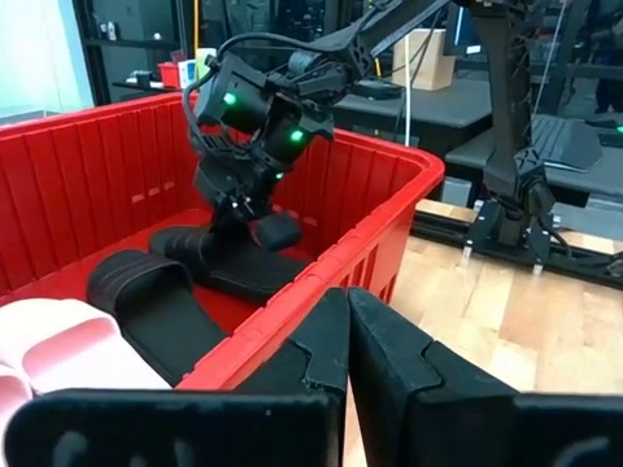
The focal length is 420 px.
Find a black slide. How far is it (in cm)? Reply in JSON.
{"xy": [139, 280], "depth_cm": 47.8}
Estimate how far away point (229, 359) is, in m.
0.214
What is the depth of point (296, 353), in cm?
6.9
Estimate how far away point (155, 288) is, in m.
0.493
